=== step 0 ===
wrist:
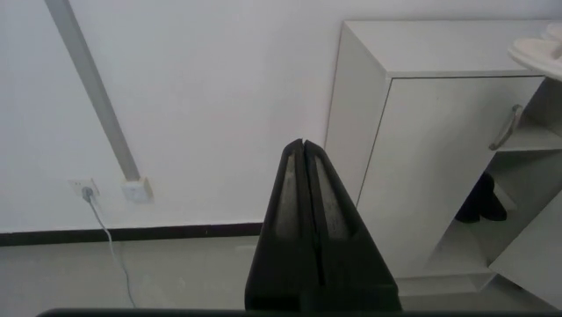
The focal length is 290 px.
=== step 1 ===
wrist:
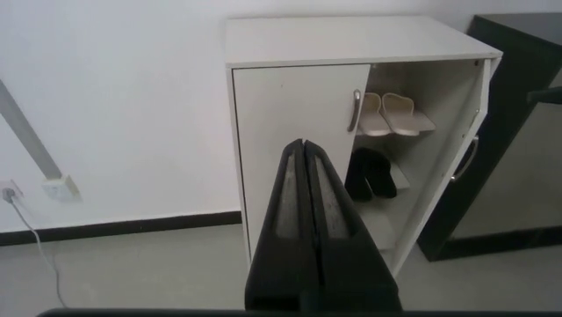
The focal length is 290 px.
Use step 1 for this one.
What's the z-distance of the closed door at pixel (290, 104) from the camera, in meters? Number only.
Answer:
0.517
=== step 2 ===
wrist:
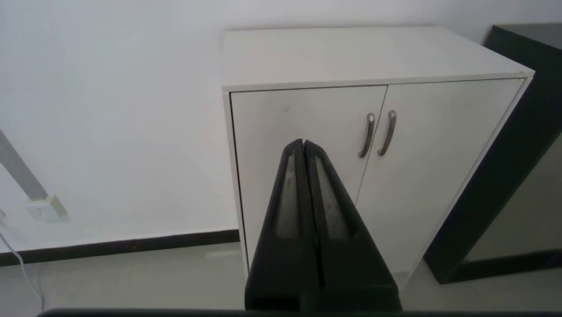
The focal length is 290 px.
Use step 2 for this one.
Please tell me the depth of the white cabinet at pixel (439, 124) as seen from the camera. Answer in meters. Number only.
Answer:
0.506
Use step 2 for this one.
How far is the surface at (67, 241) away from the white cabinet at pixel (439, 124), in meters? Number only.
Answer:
1.138
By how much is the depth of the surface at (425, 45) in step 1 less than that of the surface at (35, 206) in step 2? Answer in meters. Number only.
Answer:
0.274
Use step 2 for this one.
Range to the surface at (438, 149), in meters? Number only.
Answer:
0.547
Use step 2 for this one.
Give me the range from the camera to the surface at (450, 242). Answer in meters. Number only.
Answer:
0.888
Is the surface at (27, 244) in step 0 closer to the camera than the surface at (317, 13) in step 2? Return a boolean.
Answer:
False
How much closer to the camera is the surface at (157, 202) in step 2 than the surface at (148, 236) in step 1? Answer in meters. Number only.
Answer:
0.182
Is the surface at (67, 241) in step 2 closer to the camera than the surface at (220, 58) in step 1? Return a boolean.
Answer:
False
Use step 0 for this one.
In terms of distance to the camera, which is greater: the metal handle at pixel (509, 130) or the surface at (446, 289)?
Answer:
surface at (446, 289)
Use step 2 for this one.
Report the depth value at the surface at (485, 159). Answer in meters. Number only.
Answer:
0.735
